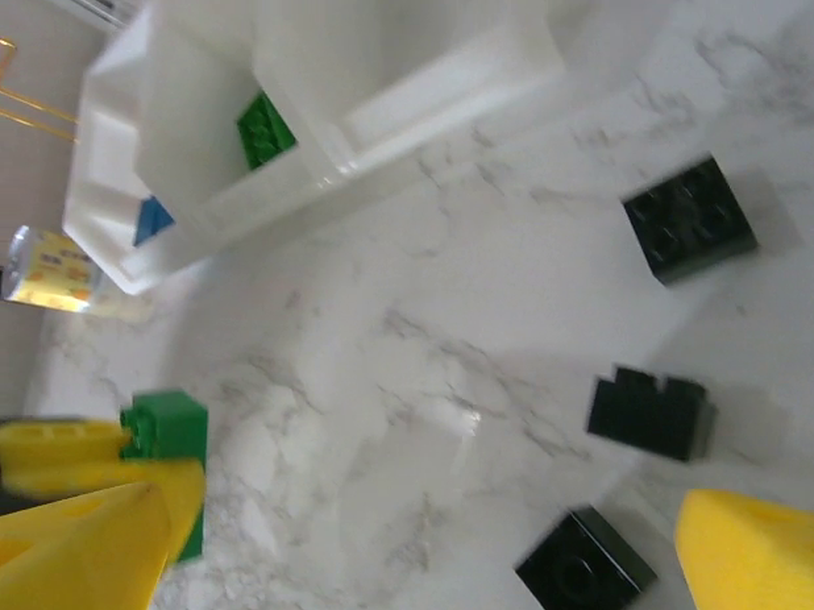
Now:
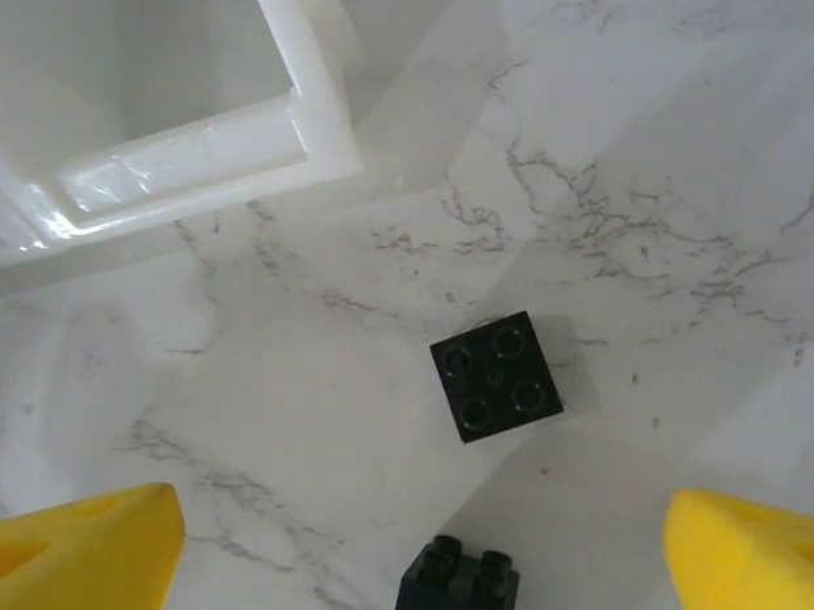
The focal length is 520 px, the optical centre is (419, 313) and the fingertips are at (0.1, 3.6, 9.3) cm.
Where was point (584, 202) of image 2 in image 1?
[776, 65]
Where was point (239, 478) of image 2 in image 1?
[463, 346]
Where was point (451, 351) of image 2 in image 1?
[641, 198]
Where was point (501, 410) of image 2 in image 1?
[688, 239]
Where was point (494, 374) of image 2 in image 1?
[682, 210]
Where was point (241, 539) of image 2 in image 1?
[464, 393]
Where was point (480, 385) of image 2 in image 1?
[668, 222]
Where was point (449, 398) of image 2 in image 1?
[641, 241]
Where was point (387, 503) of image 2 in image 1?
[587, 353]
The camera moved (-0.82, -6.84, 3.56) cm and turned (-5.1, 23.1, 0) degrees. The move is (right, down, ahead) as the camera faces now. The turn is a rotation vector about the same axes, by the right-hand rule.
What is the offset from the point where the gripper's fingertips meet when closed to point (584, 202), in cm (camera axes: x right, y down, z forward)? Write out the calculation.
Match in image 1: (776, 65)
Lens distortion: small
Without the rotation = (776, 65) rotated by (5.1, -23.1, 0) degrees = (532, 52)
Shift in y = 52 - 202 = -150 px
Pixels from centre = 52 - 313 = -261 px
Depth = (focal length · move down - pixels from centre · move ahead) / shift = (520 · (-6.84) - (-261) · 3.56) / (-150) = (-3556.8 - (-929.16)) / (-150) = -2627.64 / (-150) = 17.5 cm
Right of the camera = (x - centre x) · depth / focal length = (584 - 419) · 17.5 / 520 = 5.6 cm
Down from the camera = (y - centre y) · depth / focal length = (202 - 313) · 17.5 / 520 = -3.7 cm
Offset = (right, down, depth) - fingertips = (5.6, -3.7, 17.5) - (0.1, 3.6, 9.3) = (5.5, -7.3, 8.2) cm
Would the fingertips close on that exact spot? no
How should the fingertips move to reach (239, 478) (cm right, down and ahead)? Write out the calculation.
Match in image 1: (463, 346)
Lens distortion: small
Without the rotation = (463, 346) rotated by (5.1, -23.1, 0) degrees = (247, 299)
Shift in y = 299 - 478 = -179 px
Pixels from centre = 299 - 313 = -14 px
Depth = (focal length · move down - pixels from centre · move ahead) / shift = (520 · (-6.84) - (-14) · 3.56) / (-179) = (-3556.8 - (-49.84)) / (-179) = -3506.96 / (-179) = 19.6 cm
Right of the camera = (x - centre x) · depth / focal length = (239 - 419) · 19.6 / 520 = -6.8 cm
Down from the camera = (y - centre y) · depth / focal length = (478 - 313) · 19.6 / 520 = 6.2 cm
Offset = (right, down, depth) - fingertips = (-6.8, 6.2, 19.6) - (0.1, 3.6, 9.3) = (-6.9, 2.6, 10.3) cm
Would the fingertips close on that exact spot? no
